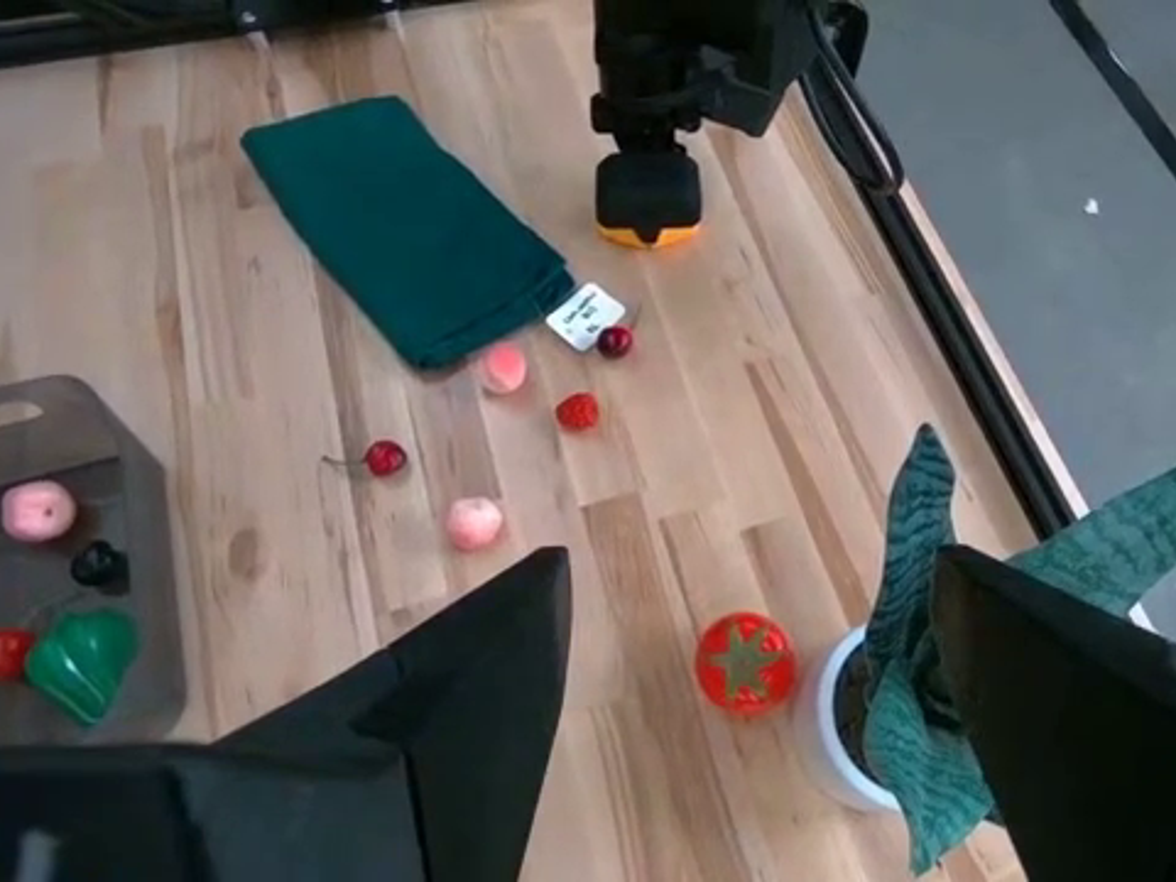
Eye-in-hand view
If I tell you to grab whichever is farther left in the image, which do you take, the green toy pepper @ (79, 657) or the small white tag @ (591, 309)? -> the green toy pepper
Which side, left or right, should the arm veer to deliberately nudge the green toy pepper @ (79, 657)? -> left
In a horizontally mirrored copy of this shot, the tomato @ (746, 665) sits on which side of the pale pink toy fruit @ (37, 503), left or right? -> left
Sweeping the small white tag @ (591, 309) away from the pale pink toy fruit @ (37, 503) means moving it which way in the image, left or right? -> right
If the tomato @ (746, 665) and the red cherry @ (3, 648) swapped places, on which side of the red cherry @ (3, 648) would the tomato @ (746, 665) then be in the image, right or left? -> left
